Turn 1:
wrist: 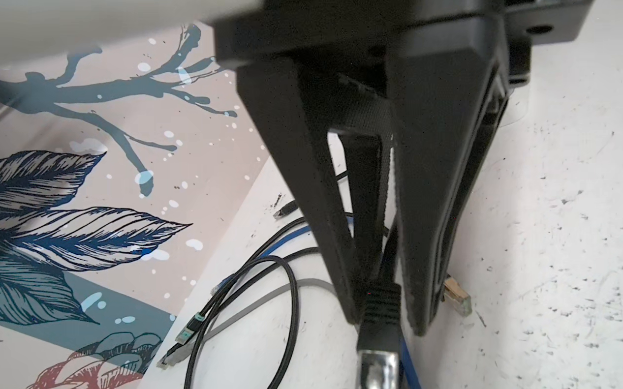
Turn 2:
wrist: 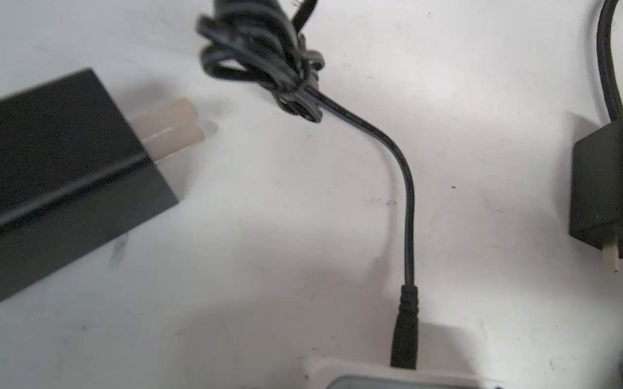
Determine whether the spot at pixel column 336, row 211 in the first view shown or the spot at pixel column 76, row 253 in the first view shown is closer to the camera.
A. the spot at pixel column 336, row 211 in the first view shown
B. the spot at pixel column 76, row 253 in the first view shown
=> A
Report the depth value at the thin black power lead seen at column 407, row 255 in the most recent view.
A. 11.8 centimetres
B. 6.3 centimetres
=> A
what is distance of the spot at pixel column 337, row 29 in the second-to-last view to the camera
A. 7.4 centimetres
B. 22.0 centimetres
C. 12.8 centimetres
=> A
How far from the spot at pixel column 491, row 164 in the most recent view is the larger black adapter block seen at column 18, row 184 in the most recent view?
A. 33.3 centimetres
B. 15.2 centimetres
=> B
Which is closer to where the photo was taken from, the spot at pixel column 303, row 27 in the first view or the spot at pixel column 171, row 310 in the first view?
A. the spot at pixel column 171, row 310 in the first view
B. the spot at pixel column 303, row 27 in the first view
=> B
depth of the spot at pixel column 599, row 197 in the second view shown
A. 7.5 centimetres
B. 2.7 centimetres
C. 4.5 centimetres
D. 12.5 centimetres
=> D
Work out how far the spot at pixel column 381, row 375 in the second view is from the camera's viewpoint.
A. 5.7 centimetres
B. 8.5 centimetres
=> B
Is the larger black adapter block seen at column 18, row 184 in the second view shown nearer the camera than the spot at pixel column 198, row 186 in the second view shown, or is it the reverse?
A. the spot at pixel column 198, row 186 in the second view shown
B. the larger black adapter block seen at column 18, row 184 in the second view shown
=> B
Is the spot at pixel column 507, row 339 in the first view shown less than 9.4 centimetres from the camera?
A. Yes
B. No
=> B
